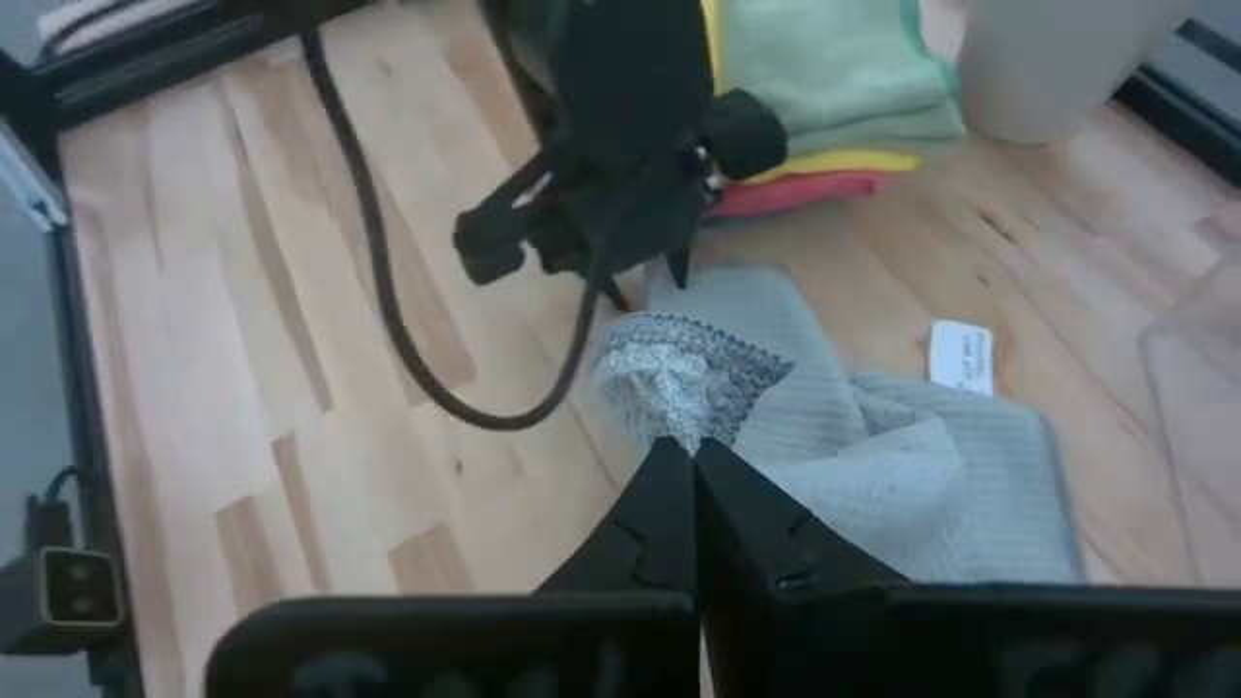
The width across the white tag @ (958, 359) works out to 1.4 in.
